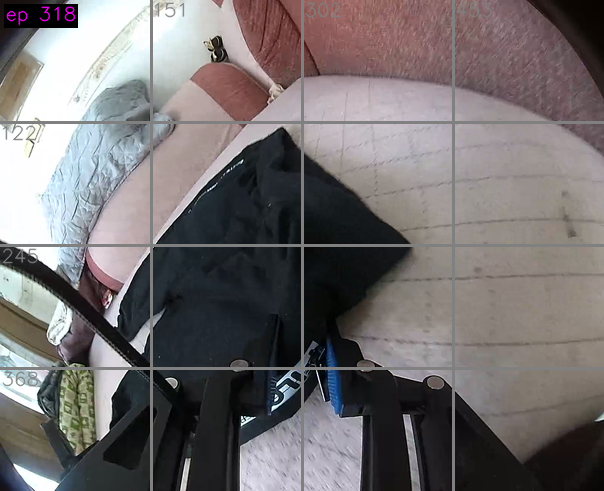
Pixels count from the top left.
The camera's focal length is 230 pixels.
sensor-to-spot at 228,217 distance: 26.0 cm.
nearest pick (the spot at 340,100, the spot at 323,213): The spot at 323,213.
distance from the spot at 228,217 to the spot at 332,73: 45.1 cm.
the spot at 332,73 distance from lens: 41.3 cm.
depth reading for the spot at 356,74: 35.1 cm.
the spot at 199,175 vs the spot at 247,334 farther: The spot at 199,175.
